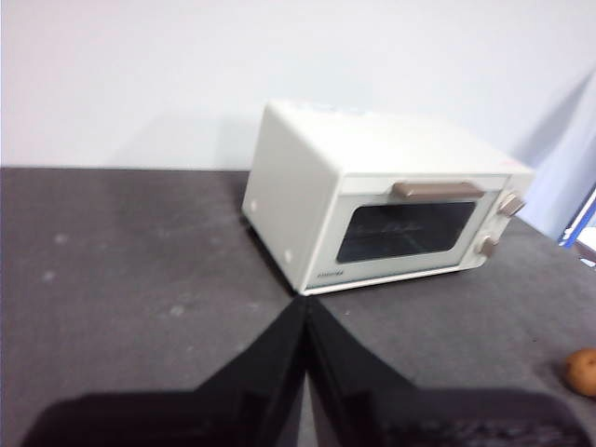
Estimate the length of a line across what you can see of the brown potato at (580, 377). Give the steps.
Actual size ≈ 5.5 cm
Opposite edges: (580, 349), (580, 393)
Size in pixels = 393 − 349 = 44 px
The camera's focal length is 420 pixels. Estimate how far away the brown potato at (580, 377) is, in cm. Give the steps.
Depth = focal length × actual size ÷ size in pixels = 420 × 5.5 ÷ 44 = 52.5 cm
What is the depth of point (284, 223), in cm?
55.4
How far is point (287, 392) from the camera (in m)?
0.09
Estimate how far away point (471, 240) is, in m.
0.66
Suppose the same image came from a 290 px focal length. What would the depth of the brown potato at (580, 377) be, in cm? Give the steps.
Depth = focal length × actual size ÷ size in pixels = 290 × 5.5 ÷ 44 = 36.2 cm
